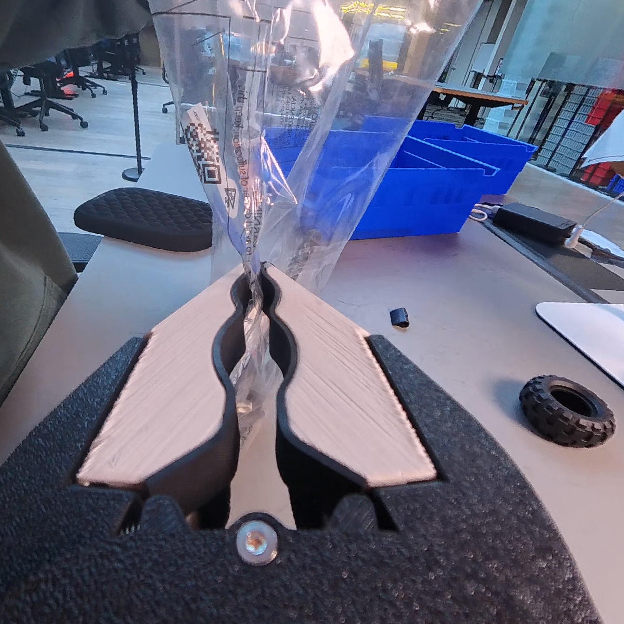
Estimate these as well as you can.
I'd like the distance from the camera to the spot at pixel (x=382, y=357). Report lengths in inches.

3.7 in

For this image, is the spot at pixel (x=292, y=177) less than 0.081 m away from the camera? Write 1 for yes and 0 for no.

0

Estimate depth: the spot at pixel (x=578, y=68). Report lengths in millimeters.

4653 mm

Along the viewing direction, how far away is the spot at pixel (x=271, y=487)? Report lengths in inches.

8.6 in

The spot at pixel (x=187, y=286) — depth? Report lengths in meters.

0.362 m

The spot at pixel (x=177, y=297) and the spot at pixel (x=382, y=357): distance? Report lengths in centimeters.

29.1 cm

